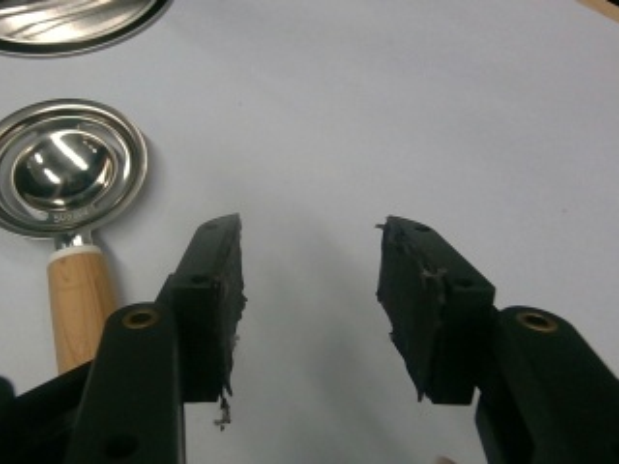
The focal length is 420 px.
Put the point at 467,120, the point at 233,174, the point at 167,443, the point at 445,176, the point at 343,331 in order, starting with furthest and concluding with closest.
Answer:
the point at 467,120 → the point at 445,176 → the point at 233,174 → the point at 343,331 → the point at 167,443

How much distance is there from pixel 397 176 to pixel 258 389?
123 mm

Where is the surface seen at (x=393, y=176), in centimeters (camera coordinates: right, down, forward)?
(4.2, -2.8, 21.6)

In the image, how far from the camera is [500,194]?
22.2cm

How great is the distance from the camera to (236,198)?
19.5 centimetres

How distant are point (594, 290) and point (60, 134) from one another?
254 millimetres

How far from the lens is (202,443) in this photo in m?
0.15

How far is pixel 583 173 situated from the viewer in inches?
9.35

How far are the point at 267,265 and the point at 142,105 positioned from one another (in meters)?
0.11

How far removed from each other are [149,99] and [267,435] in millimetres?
172

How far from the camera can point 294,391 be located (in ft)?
0.53

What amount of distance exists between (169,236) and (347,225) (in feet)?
0.27

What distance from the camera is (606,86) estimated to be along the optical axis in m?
0.27

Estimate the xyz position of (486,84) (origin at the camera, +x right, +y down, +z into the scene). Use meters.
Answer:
(0.104, -0.088, 0.258)

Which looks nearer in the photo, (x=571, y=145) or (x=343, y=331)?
(x=343, y=331)

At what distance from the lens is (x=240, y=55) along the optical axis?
0.24 metres

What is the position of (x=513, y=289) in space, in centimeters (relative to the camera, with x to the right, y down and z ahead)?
(9.1, 2.6, 19.8)

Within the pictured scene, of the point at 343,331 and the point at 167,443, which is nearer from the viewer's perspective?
the point at 167,443

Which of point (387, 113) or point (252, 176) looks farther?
point (387, 113)

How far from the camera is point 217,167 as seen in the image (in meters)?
0.20

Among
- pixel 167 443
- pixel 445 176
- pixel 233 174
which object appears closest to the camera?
pixel 167 443

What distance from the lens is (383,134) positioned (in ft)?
0.75

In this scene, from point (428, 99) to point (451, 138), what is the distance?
1.12 inches
